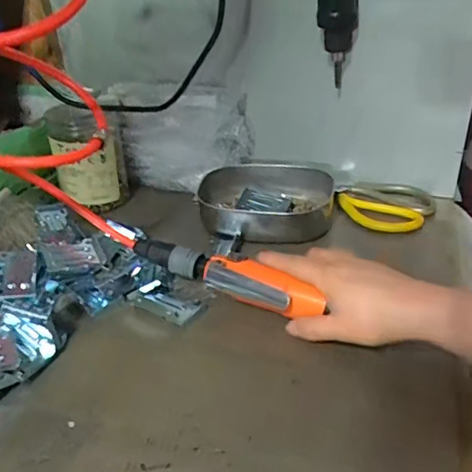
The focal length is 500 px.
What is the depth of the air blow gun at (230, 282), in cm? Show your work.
Edges: (136, 242), (326, 307)
Physical size: about 18.2 cm
Apparent size = sqrt((326 - 136)^2 + (307 - 242)^2) = 201 px
Distance from the camera = focal length * physical size / apparent size = 500 * 18.2 / 201 = 45.3 cm
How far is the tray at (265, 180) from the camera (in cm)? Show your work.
Edges: (196, 200), (333, 206)
Physical size: about 16.0 cm
Apparent size = sqrt((333 - 196)^2 + (206 - 200)^2) = 137 px
Distance from the camera = focal length * physical size / apparent size = 500 * 16.0 / 137 = 58.4 cm
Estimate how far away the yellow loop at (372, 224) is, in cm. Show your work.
Edges: (338, 203), (423, 224)
Physical size: about 10.3 cm
Apparent size = sqrt((423 - 338)^2 + (224 - 203)^2) = 88 px
Distance from the camera = focal length * physical size / apparent size = 500 * 10.3 / 88 = 58.5 cm
